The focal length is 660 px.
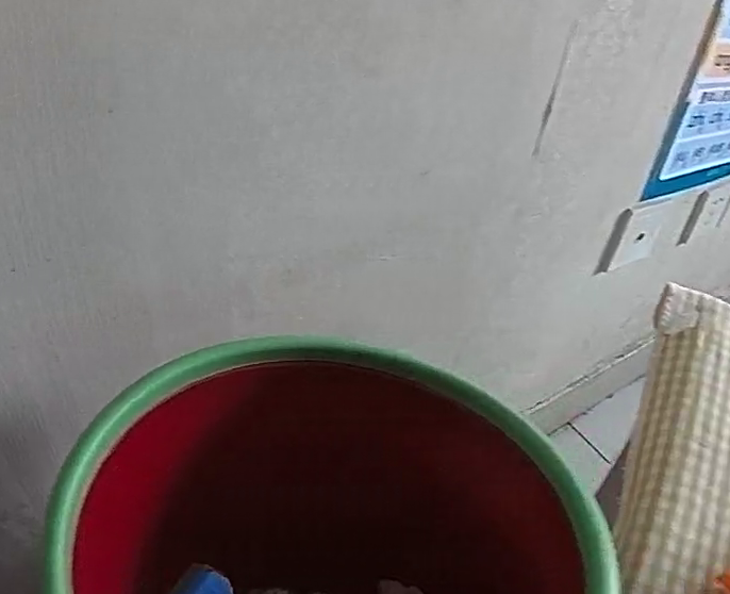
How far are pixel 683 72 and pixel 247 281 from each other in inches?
17.28

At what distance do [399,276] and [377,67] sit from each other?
0.181 meters

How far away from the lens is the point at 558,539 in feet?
0.920

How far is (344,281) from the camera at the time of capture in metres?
0.471

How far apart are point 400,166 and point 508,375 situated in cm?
36.9

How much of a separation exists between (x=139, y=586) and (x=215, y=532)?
7.5 cm

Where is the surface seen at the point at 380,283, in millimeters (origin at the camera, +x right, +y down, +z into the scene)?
(12, -10, 497)

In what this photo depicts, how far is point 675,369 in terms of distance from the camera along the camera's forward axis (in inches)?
15.51

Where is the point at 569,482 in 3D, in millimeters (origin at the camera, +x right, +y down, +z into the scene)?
(92, 84, 279)

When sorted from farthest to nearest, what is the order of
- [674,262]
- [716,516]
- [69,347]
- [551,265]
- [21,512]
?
1. [674,262]
2. [551,265]
3. [21,512]
4. [69,347]
5. [716,516]

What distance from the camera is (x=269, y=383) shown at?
34.4 centimetres

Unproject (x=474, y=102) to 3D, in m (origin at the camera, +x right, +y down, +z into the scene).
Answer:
(0.069, -0.133, 0.429)

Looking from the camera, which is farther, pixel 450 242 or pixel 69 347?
pixel 450 242

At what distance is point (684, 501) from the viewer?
1.009ft

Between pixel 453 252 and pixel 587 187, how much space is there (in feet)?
0.522

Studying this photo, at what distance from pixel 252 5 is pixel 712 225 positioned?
737mm

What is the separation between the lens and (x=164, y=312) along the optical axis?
1.274 feet

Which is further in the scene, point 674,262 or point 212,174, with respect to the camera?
point 674,262

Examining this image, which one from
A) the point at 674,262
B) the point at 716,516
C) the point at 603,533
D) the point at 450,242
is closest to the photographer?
the point at 603,533

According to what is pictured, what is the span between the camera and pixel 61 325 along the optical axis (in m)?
0.346

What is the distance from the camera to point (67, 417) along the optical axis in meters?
0.385

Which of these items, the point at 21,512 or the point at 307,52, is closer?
the point at 307,52

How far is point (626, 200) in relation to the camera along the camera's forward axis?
63.3 cm
